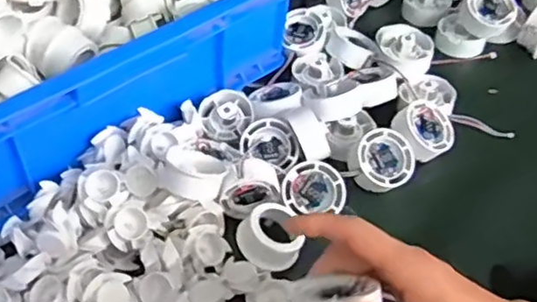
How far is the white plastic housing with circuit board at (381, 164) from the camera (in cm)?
54.2
